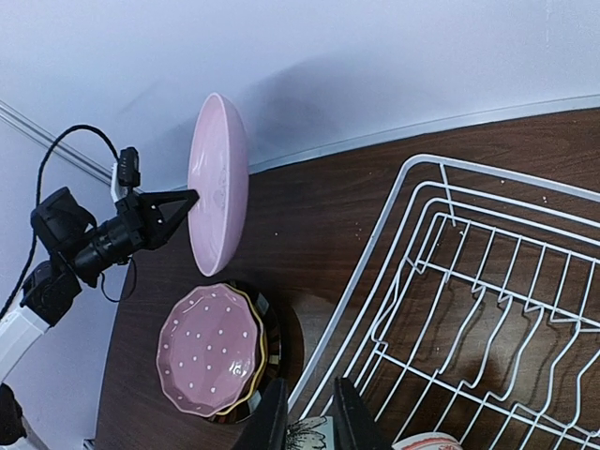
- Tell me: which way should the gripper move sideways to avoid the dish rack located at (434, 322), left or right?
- Left.
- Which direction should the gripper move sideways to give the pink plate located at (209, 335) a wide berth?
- Right.
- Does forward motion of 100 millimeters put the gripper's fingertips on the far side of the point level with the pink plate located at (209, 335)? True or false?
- False.
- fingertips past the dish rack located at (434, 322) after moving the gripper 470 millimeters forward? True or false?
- True.
